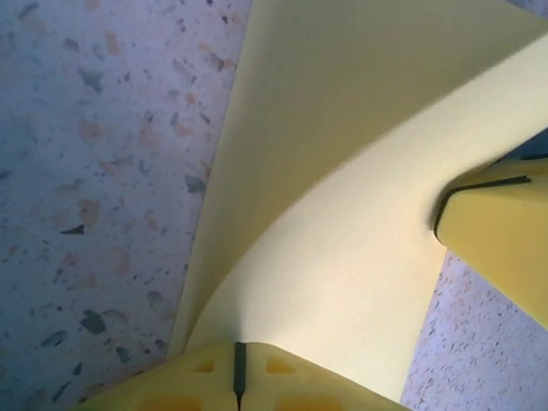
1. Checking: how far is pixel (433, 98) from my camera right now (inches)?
4.4 in
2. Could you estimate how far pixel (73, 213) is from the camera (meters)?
0.061 m
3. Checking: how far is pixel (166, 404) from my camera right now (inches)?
2.7 in
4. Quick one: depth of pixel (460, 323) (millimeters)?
182 mm
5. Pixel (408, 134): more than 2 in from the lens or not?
yes
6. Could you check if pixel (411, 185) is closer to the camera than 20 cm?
yes
